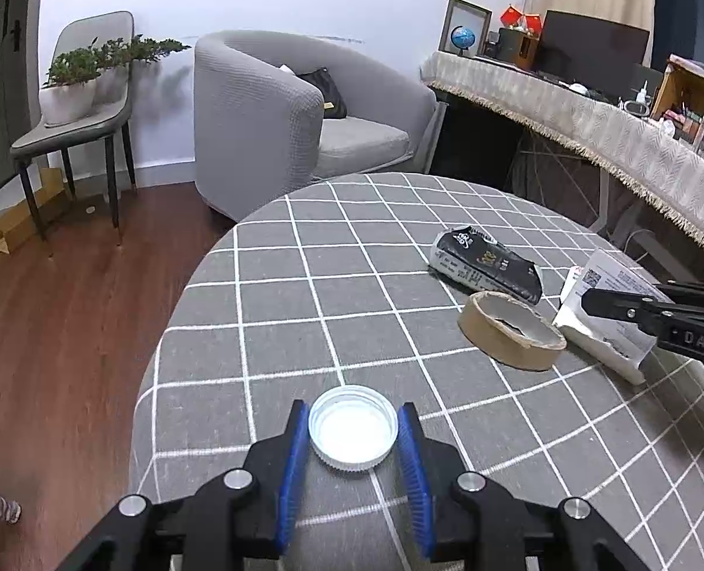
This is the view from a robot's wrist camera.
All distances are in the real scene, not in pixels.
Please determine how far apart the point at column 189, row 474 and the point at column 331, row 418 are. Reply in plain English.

I get 0.057 meters.

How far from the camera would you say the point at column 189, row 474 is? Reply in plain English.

The point at column 189, row 474 sits about 0.107 meters away.

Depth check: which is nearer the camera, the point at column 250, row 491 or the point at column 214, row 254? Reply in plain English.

The closer one is the point at column 250, row 491.

